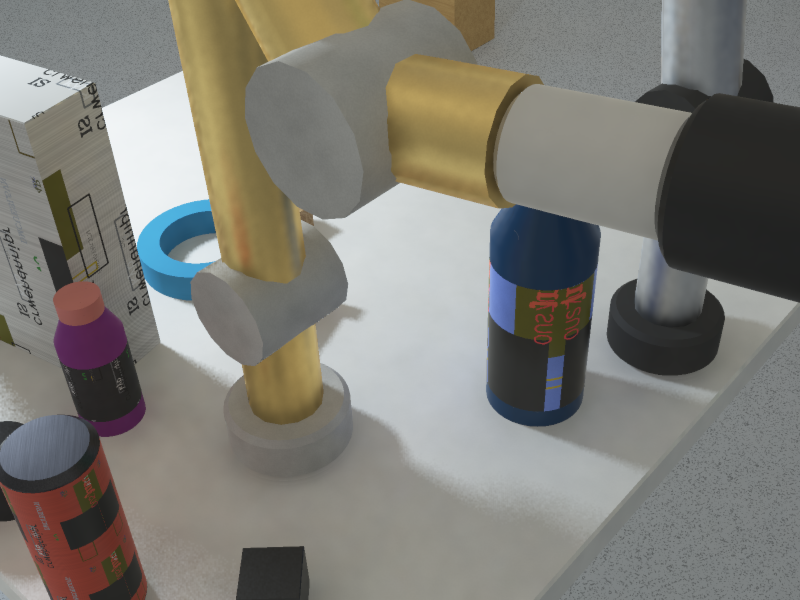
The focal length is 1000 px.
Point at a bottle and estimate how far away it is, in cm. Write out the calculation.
Position in the image: (97, 360)
Edge pixels: (62, 369), (129, 347)
Apparent span = √((129 - 62)² + (369 - 347)²) = 71 px
True span ≈ 4.5 cm
Distance = focal length · true span / apparent span = 1000 · 4.5 / 71 = 63.4 cm
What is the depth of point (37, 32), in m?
2.749
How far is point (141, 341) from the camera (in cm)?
75.4
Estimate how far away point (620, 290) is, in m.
0.748
